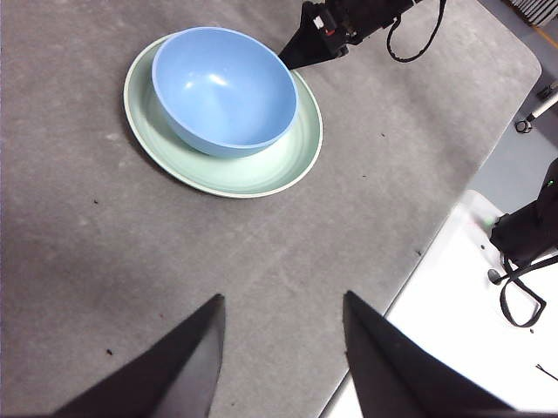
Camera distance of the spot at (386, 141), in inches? 20.2 inches
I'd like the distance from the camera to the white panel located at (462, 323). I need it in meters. 0.422 meters
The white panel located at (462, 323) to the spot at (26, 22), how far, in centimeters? 53.6 centimeters
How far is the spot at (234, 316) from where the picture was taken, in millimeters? 335 millimeters
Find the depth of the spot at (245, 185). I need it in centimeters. 39.0 centimeters
